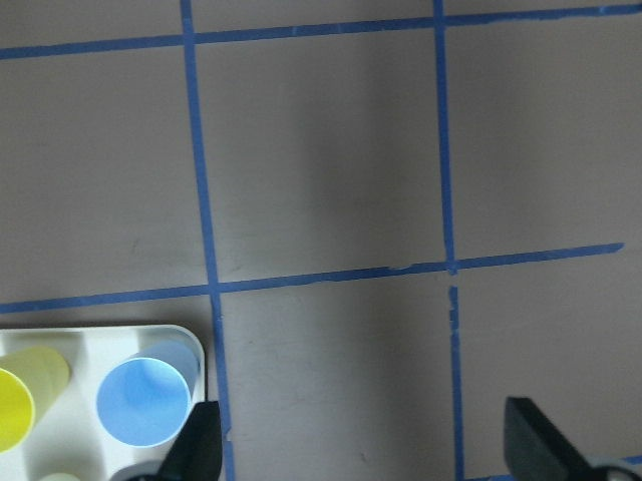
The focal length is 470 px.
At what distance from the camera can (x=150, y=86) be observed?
438 mm

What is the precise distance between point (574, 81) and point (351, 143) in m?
0.23

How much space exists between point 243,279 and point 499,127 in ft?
0.98

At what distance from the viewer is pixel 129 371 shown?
1.446 feet

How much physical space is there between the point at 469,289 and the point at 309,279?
16.7 centimetres

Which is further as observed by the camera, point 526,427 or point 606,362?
point 606,362

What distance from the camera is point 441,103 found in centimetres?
46.0

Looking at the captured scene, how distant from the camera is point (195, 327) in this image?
0.46m

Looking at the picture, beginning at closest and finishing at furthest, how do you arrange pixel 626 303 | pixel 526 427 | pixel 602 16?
pixel 526 427, pixel 602 16, pixel 626 303

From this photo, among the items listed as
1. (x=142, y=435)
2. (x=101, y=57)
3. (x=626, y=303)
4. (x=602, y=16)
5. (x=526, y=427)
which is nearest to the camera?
(x=526, y=427)

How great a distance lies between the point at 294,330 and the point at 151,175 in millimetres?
206

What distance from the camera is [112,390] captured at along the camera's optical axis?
16.57 inches

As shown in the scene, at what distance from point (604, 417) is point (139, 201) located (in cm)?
54.1

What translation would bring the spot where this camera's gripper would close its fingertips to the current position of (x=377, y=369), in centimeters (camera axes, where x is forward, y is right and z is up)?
(32.3, 4.4, -7.5)

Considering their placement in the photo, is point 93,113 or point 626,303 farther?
point 626,303

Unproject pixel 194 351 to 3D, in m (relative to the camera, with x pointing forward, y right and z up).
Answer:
(0.464, -0.129, -0.109)

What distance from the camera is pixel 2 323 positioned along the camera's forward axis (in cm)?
44.7

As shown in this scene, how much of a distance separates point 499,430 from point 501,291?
153 mm

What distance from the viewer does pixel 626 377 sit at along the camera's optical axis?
0.51 m

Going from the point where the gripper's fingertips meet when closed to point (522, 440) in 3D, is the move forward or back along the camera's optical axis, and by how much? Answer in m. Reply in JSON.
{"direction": "back", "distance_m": 0.028}

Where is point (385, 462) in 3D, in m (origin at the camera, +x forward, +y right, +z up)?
(0.495, 0.066, -0.234)

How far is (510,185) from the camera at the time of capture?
47.4 cm

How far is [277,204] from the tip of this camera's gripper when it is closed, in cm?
31.8

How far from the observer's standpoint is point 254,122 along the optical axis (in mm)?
448

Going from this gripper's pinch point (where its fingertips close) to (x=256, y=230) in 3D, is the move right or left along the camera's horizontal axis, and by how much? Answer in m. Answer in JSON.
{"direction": "left", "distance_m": 0.079}

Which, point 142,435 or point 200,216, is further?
point 200,216

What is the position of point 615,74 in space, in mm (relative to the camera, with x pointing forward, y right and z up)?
(471, 296, 171)
